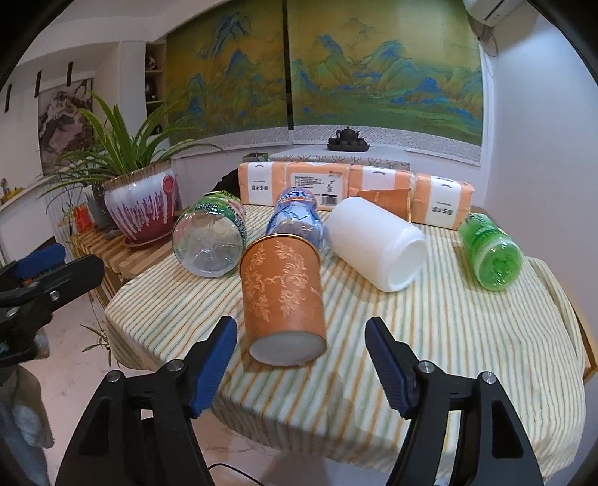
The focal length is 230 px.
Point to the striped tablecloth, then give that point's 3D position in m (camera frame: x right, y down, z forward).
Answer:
[430, 337], at (0.114, 0.069, 0.172)

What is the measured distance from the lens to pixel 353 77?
1243mm

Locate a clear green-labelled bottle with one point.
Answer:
(209, 239)

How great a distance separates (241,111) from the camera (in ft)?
5.414

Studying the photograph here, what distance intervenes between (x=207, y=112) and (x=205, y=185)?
783 mm

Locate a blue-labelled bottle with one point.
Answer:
(295, 213)

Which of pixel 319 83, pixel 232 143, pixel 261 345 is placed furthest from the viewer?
pixel 232 143

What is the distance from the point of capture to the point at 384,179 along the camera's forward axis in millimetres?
347

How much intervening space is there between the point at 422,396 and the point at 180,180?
9.254 feet

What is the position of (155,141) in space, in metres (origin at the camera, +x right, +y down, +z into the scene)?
(-0.270, -0.219, 0.326)

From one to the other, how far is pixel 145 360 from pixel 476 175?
1953 millimetres

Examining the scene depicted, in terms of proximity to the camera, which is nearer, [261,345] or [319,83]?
[261,345]

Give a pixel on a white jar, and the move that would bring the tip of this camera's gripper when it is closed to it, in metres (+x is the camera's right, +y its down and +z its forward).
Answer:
[378,247], offset (0.068, -0.047, 0.068)

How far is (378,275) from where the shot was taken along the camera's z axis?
0.203m

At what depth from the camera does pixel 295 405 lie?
0.132m

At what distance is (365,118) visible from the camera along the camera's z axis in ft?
4.581

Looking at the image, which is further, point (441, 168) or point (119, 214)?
point (441, 168)

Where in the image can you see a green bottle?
[490,251]

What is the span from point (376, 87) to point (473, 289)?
1.639 meters

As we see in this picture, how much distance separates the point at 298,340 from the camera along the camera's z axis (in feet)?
0.448

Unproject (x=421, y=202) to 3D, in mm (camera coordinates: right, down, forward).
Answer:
(202, -94, 340)

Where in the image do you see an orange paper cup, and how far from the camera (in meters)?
(282,295), 0.145 meters

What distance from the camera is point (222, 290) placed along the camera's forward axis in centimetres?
23.7
